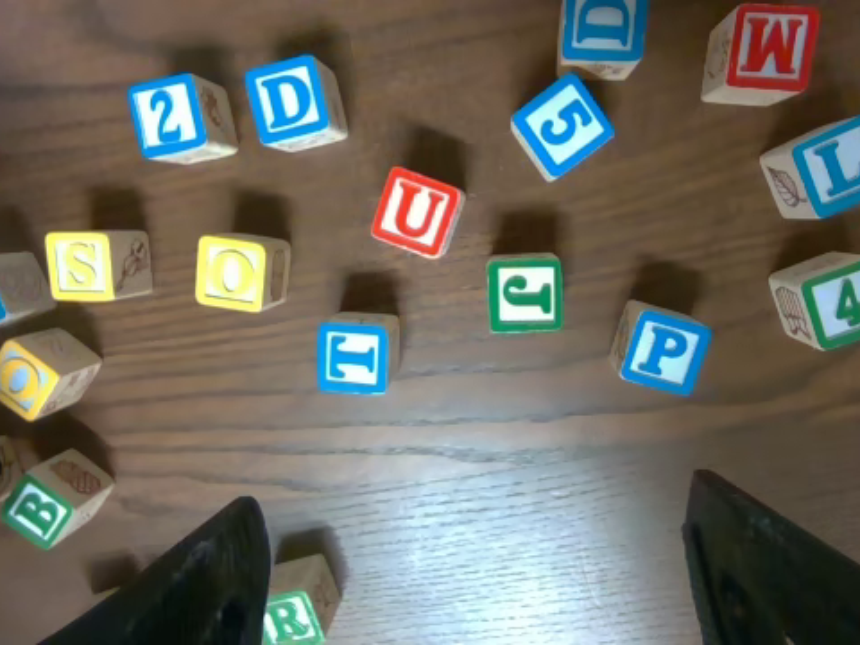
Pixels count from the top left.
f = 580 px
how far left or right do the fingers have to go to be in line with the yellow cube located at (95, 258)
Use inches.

6.3 inches left

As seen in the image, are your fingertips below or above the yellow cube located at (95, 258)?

Below

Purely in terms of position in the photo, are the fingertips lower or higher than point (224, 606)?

Higher

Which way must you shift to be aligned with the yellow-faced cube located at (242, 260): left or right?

Left

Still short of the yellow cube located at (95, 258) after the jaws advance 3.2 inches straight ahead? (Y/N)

Y

